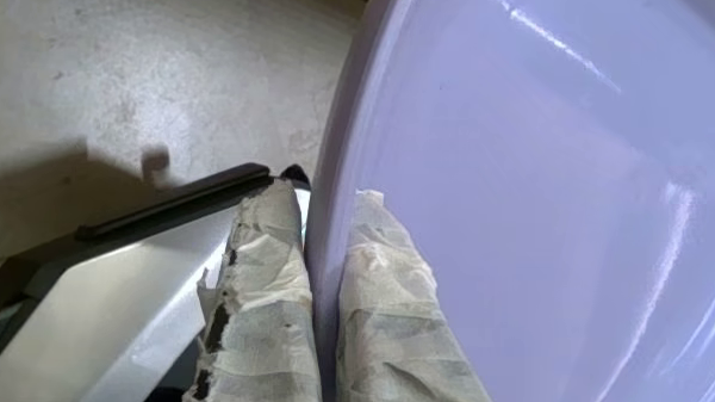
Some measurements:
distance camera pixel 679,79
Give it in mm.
around 190 mm
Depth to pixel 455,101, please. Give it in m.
around 0.163 m
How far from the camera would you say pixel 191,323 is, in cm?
around 44.3 cm
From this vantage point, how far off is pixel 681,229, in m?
around 0.201 m
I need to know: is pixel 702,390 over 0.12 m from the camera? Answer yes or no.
yes
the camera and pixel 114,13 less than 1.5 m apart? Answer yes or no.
yes
